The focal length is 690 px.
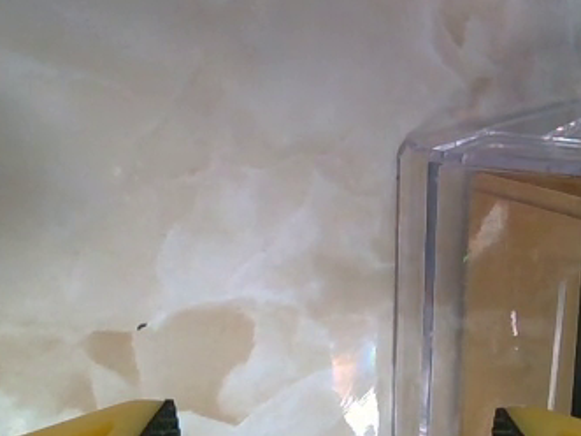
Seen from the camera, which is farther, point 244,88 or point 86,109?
point 244,88

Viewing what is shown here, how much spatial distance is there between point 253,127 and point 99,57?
0.119 feet

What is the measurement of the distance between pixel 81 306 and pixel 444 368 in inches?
4.65

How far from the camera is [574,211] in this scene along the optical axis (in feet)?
0.51

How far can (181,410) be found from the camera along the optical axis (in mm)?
148

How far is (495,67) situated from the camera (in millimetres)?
194

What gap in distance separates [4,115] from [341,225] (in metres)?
0.08

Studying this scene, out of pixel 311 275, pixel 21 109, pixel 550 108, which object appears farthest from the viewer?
pixel 550 108

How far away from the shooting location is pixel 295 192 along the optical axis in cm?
15.5

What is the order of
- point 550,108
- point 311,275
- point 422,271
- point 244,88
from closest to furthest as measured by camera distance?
point 244,88
point 311,275
point 422,271
point 550,108

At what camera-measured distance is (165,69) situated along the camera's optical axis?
12.7 centimetres

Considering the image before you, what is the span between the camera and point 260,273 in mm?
154

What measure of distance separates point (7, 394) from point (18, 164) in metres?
0.04

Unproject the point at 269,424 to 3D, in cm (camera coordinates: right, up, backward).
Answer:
(-0.5, -4.9, -16.7)

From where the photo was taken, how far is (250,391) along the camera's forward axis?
0.16 m

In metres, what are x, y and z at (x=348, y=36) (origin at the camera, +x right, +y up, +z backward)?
(0.013, 0.041, -0.154)

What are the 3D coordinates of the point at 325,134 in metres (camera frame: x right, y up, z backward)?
(0.008, 0.019, -0.157)

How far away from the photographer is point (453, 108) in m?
0.19

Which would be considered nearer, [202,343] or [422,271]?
[202,343]

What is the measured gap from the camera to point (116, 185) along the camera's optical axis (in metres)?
0.13

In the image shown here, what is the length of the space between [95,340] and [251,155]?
1.86 inches

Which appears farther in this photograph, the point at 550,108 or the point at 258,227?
the point at 550,108

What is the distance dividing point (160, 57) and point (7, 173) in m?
0.03
